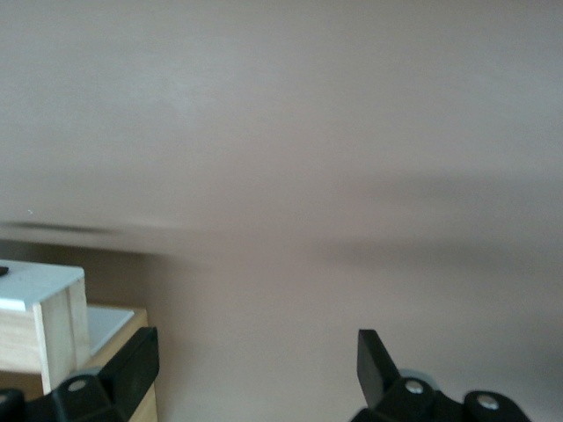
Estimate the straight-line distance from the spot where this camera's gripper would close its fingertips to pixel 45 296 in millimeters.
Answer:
271

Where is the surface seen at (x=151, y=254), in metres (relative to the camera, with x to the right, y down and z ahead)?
(-0.189, 0.060, 0.487)

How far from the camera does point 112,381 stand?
0.371 feet

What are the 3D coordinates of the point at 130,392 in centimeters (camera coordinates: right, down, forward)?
(-5.6, 6.6, 12.3)

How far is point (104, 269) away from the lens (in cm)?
50.2

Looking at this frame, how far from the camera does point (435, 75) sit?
38.9 centimetres

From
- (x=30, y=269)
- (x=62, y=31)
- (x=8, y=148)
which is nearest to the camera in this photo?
(x=30, y=269)

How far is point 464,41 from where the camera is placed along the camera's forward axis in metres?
0.377

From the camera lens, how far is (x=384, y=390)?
0.112m

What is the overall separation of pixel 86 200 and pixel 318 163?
0.329 m

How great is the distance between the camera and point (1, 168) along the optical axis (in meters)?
0.479

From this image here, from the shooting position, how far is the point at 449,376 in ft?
1.593

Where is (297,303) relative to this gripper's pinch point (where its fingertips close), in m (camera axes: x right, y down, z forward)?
(0.031, 0.070, 0.318)

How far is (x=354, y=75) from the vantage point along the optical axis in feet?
1.306

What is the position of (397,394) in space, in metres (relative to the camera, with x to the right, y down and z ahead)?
(0.034, 0.055, 0.101)

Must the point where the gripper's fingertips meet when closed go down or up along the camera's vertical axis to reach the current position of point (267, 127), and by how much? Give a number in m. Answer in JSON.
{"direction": "up", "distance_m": 0.166}

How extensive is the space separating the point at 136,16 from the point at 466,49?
388mm

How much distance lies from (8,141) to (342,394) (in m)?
0.603

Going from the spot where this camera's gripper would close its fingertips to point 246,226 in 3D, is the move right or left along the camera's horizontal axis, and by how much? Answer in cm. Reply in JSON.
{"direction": "left", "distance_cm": 3.9}

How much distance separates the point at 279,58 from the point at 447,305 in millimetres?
387

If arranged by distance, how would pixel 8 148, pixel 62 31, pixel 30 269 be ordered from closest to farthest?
1. pixel 30 269
2. pixel 62 31
3. pixel 8 148

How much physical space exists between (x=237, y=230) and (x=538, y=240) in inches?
15.14

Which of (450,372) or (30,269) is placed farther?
(450,372)

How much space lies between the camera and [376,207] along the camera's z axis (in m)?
0.435

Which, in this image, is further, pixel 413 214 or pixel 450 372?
pixel 450 372

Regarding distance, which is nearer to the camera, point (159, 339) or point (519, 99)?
point (519, 99)

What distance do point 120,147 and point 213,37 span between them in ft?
0.612
